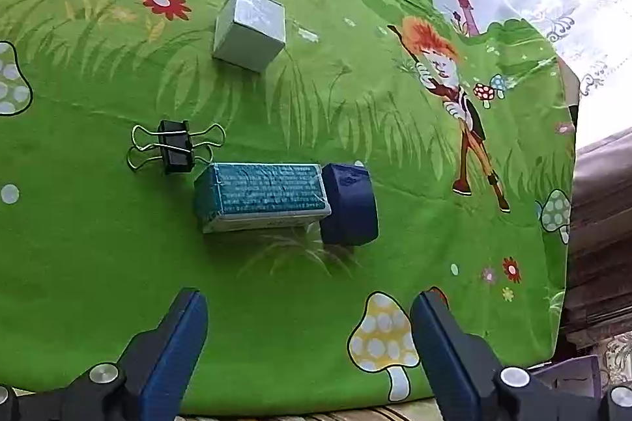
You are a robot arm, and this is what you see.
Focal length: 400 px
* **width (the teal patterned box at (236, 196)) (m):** 0.033
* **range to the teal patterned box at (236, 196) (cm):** 19.5
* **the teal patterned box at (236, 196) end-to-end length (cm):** 7.2
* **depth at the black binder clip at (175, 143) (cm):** 19.8
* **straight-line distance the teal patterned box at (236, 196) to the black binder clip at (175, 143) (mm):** 43
